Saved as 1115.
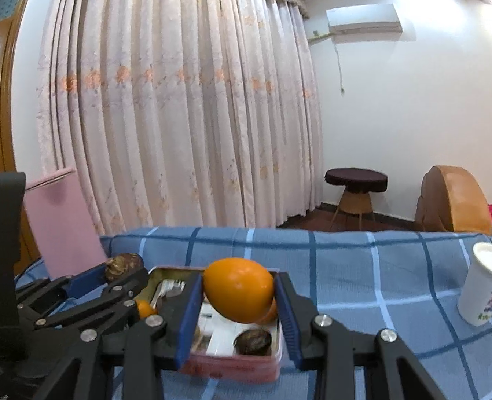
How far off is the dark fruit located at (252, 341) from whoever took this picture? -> 7.9 inches
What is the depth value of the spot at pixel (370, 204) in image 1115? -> 75.0 inches
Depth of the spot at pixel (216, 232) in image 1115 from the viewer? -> 15.8 inches
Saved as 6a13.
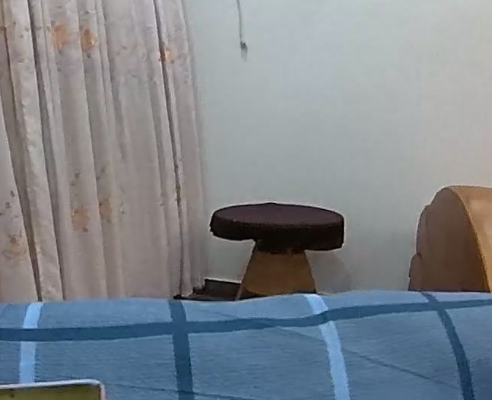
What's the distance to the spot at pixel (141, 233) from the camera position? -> 81.6 inches
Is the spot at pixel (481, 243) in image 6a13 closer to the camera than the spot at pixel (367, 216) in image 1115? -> yes
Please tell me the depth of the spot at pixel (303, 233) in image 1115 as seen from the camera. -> 14.5 inches
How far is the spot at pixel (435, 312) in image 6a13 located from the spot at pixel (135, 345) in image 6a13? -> 9.1 inches
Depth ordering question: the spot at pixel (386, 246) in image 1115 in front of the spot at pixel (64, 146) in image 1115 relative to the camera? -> yes
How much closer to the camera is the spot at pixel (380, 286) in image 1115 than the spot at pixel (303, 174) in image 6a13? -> 88.1 inches
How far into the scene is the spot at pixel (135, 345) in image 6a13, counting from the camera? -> 11.4 inches
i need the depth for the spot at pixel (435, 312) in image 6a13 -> 13.4 inches
